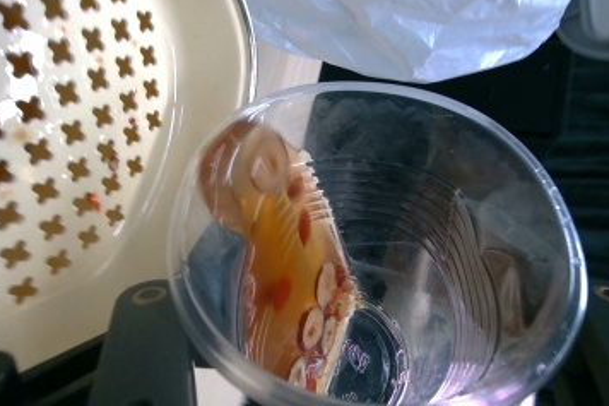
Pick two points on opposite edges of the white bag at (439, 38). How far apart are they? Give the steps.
Physical size ≈ 14.2 cm
Edge pixels: (264, 38), (546, 38)
Size in the image = 546 - 264 = 282 px
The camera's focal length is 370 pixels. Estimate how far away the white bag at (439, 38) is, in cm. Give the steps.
Depth = focal length * physical size / size in the image = 370 * 14.2 / 282 = 18.6 cm
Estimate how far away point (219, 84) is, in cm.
14.4
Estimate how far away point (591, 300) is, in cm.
6.8
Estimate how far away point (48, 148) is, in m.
0.10
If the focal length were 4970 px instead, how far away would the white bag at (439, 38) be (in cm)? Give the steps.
Depth = focal length * physical size / size in the image = 4970 * 14.2 / 282 = 250.3 cm
